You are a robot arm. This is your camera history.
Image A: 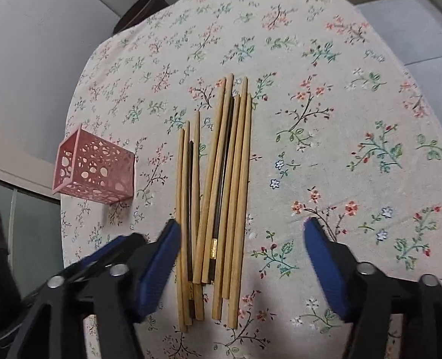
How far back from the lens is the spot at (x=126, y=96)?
39.8 centimeters
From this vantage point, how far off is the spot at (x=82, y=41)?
67.5 centimeters
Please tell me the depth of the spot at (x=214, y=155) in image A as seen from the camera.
24.6 centimeters
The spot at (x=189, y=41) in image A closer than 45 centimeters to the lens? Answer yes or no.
yes
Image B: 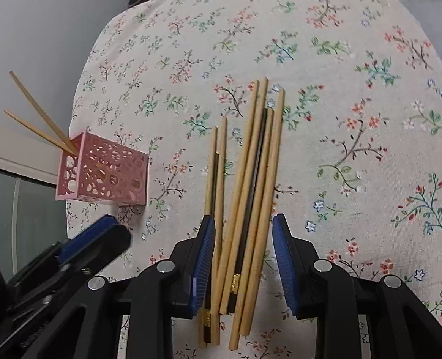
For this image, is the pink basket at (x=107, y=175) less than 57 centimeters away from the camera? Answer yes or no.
yes
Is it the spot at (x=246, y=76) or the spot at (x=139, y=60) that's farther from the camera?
the spot at (x=139, y=60)
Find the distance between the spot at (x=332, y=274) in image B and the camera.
7.0 centimeters
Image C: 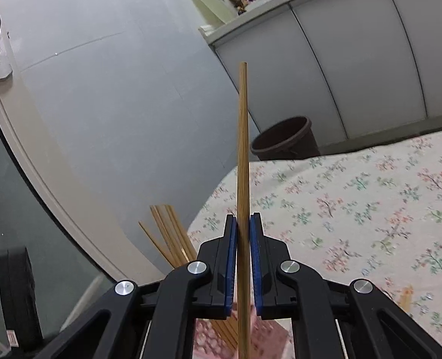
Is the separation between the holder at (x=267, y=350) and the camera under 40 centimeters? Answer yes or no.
yes
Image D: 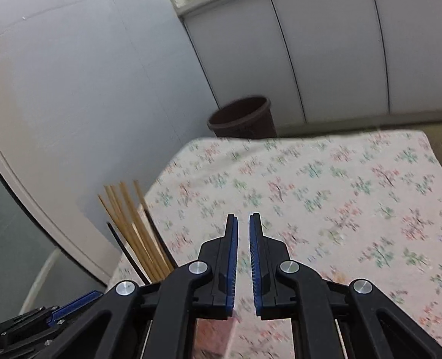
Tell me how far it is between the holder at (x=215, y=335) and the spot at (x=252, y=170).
34.2 centimeters
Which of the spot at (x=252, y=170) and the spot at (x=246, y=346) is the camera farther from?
the spot at (x=252, y=170)
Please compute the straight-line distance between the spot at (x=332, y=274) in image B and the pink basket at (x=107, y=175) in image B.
24.4 centimeters
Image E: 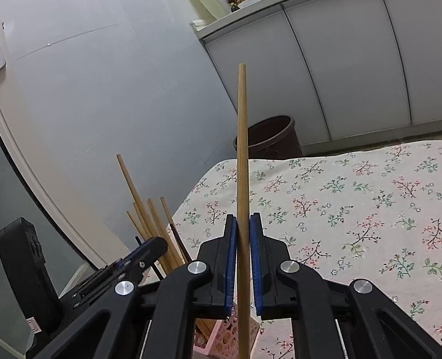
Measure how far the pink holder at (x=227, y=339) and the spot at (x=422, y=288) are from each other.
24.8 centimeters
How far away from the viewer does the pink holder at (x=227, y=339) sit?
21.8 centimeters
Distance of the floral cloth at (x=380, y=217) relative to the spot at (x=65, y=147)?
66.2 centimeters
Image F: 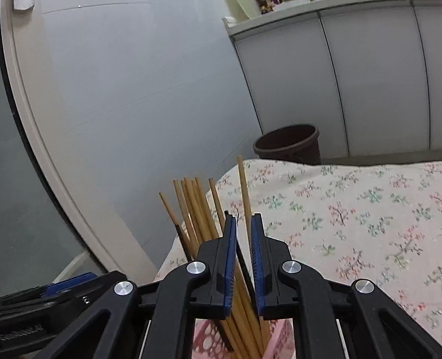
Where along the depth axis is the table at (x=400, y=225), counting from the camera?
28.6 centimeters
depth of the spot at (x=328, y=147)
97.0 centimeters
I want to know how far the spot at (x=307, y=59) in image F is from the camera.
80.5 centimeters
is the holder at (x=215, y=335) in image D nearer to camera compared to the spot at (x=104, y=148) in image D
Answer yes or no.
yes
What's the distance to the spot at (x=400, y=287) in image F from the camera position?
21.1 centimeters
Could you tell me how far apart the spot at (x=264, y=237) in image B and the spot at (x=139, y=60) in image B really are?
37.3 centimeters
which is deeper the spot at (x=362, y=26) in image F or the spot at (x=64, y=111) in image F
the spot at (x=362, y=26) in image F
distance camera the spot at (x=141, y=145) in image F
55.8 centimeters
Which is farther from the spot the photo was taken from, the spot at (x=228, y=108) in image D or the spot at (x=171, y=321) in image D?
the spot at (x=228, y=108) in image D
